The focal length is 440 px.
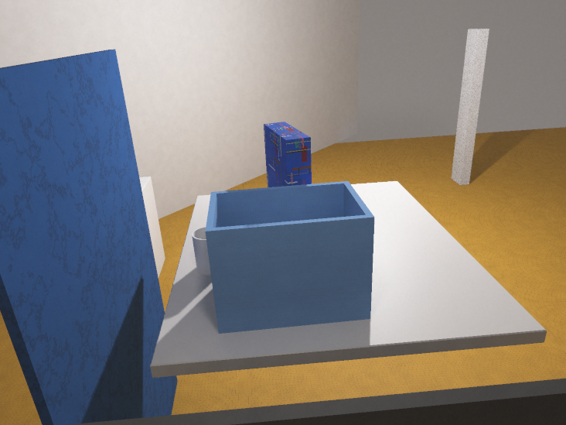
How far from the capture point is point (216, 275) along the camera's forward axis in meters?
0.80

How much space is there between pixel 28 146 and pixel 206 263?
1.456ft

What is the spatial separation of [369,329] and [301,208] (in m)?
0.29

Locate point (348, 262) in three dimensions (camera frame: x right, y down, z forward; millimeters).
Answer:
(121, 93, 814)

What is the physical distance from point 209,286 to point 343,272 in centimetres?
34.4

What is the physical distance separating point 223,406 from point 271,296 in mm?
1142

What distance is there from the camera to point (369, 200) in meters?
1.44

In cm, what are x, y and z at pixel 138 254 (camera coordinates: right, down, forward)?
(-47.8, 13.9, 144.7)

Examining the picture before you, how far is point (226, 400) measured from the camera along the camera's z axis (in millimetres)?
1784

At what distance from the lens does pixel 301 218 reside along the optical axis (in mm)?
977

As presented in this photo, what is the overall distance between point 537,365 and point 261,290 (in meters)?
1.64

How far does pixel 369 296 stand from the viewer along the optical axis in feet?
2.78

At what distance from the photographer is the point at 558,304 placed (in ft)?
7.48

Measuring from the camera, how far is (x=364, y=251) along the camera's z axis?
2.653 feet

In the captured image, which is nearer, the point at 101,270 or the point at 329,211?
the point at 329,211

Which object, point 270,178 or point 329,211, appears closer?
point 329,211

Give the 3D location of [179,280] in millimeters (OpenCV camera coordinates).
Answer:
(-246, 162, 1036)

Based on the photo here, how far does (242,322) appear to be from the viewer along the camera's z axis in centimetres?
84.2

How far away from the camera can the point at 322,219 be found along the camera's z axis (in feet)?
2.57

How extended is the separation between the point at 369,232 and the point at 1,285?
2.004 feet
